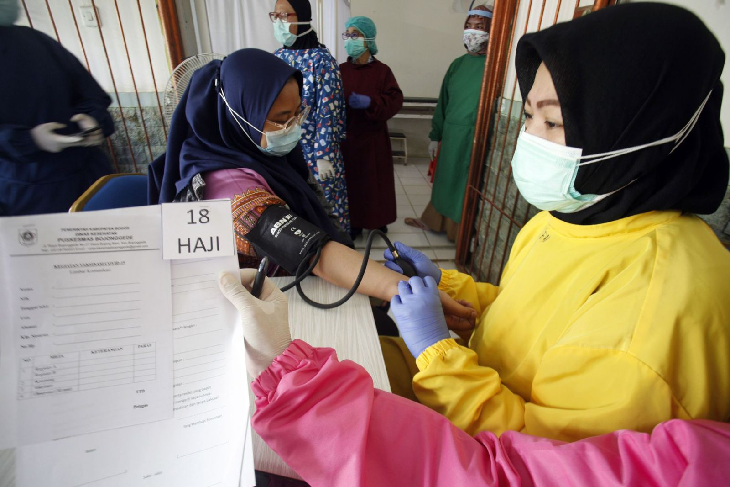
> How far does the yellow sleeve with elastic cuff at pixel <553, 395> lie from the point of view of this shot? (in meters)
0.469
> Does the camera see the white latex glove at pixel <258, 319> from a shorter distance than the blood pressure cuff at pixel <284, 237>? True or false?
True
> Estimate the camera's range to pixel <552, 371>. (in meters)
0.472
